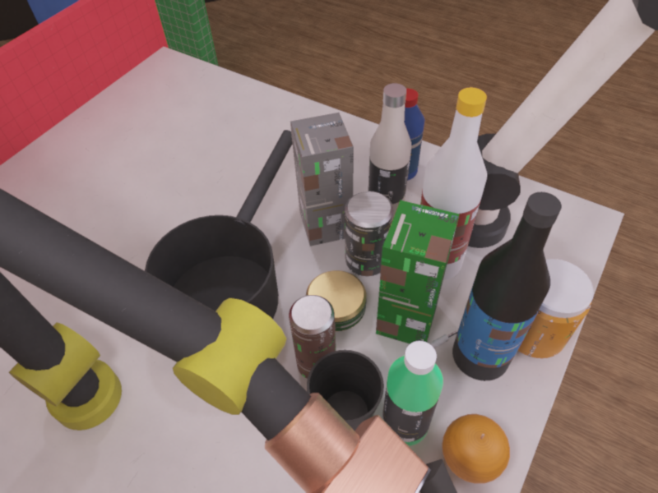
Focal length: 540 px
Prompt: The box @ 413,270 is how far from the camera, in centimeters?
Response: About 61.3 centimetres

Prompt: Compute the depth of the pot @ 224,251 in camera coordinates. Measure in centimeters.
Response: About 83.1 centimetres

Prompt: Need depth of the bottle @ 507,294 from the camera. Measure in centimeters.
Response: About 56.0 centimetres

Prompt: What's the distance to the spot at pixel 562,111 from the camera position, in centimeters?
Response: About 65.1 centimetres

